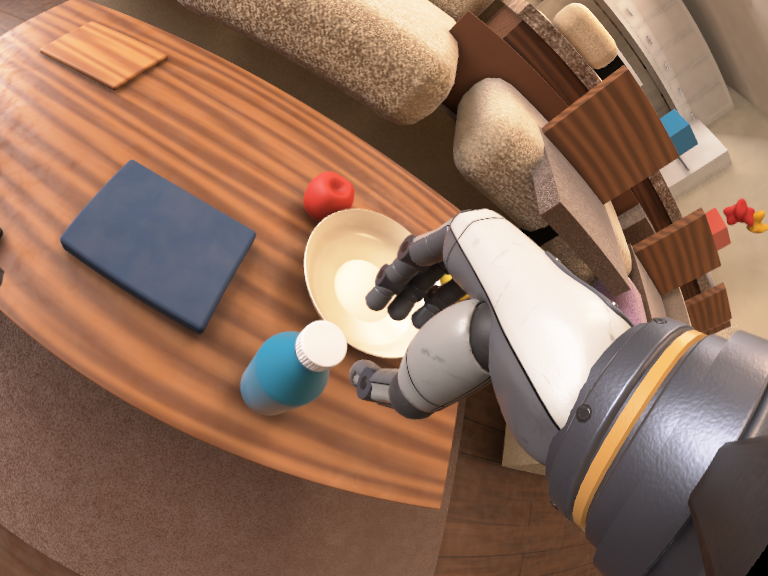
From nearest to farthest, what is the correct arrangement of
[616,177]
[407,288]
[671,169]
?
[407,288] → [616,177] → [671,169]

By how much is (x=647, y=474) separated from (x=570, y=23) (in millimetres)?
1768

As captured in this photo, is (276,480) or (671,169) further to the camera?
(671,169)

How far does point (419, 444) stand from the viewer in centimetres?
47.3

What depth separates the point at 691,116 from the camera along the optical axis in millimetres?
2326

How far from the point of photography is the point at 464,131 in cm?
82.1

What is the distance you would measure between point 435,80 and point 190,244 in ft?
2.06

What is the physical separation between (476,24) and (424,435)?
1133 mm

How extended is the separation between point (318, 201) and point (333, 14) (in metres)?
0.48

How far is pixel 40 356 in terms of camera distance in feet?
1.57

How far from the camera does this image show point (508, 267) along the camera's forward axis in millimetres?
97

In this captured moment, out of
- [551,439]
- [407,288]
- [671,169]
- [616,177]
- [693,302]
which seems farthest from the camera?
[671,169]

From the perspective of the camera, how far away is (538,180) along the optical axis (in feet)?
2.43

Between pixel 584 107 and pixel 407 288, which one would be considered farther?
pixel 584 107

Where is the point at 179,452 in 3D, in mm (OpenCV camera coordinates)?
(-472, 380, 609)

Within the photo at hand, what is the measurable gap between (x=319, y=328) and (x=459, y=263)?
0.14m

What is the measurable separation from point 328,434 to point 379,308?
28.0 centimetres

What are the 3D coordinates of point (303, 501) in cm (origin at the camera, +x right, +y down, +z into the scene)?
(-20.5, 54.4, 71.9)

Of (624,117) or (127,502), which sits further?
(624,117)

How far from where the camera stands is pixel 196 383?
340 millimetres

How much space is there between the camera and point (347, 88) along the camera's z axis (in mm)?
719

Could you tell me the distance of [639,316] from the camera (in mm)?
835

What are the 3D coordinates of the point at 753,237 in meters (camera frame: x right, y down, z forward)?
(3.258, -0.445, 1.625)
